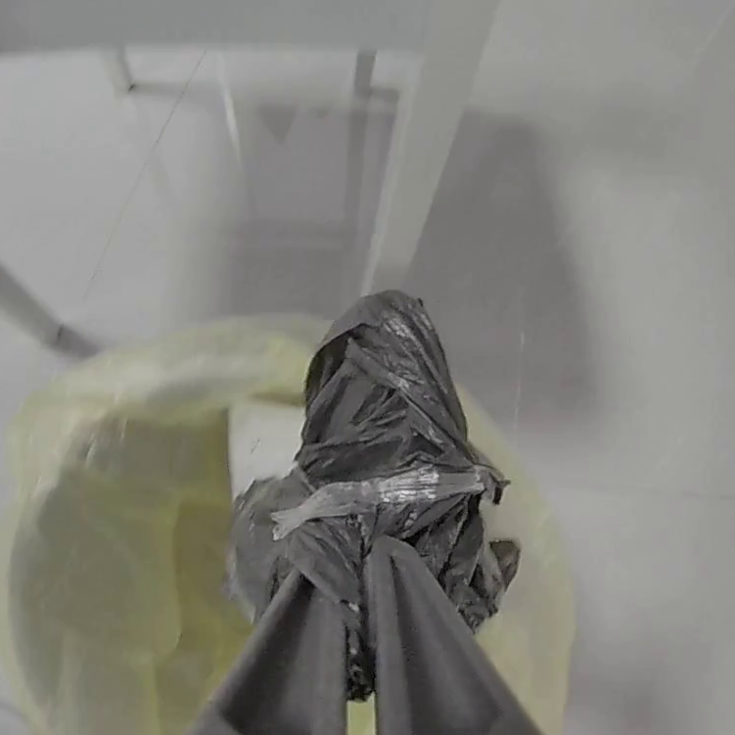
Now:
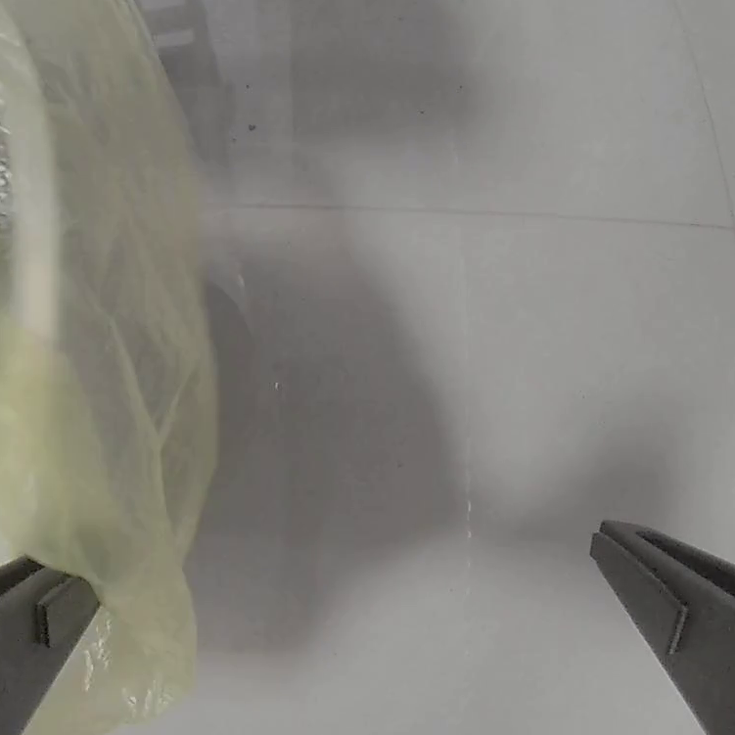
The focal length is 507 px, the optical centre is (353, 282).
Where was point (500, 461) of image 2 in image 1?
[584, 666]
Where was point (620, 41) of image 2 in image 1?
[705, 347]
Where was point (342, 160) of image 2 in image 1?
[503, 440]
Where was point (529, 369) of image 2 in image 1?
[612, 602]
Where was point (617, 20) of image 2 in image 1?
[704, 328]
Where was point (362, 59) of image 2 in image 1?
[522, 360]
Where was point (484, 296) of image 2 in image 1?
[588, 548]
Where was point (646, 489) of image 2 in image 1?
[682, 693]
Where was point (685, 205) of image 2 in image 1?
out of view
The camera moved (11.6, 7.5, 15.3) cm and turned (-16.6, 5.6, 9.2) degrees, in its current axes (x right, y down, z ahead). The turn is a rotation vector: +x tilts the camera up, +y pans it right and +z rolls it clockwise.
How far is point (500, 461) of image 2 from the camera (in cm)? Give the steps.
Match in image 1: (584, 666)
Lens distortion: too large to triangulate
Depth ≈ 31.9 cm
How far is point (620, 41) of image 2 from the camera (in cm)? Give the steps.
Match in image 1: (705, 347)
Lens distortion: too large to triangulate
Depth ≈ 40.3 cm
